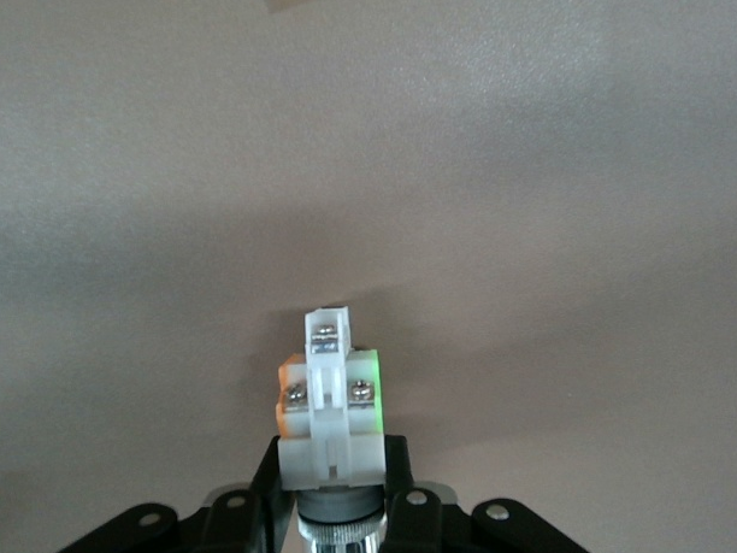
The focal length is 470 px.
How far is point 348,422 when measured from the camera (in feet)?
0.456

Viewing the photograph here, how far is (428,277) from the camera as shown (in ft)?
0.529

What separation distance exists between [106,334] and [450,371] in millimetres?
120

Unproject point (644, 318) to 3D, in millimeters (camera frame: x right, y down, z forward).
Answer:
(103, 16, 172)

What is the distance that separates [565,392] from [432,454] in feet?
0.183

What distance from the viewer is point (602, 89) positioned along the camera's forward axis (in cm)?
15.1

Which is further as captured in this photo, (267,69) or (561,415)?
(561,415)

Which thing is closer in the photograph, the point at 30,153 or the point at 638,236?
the point at 30,153

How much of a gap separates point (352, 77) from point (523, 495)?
16.9 cm

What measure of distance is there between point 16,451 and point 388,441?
133 mm

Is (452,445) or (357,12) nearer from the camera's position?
(357,12)

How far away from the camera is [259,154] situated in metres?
0.147

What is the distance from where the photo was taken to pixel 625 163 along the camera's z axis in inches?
6.20

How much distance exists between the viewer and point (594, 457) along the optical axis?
18.4 centimetres

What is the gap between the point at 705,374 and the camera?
0.179 metres

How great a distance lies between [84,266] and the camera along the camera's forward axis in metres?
0.151

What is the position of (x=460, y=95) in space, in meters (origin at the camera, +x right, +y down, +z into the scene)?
(0.029, -0.057, 0.148)

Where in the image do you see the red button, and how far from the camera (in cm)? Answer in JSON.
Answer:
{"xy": [329, 413], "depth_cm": 13.9}
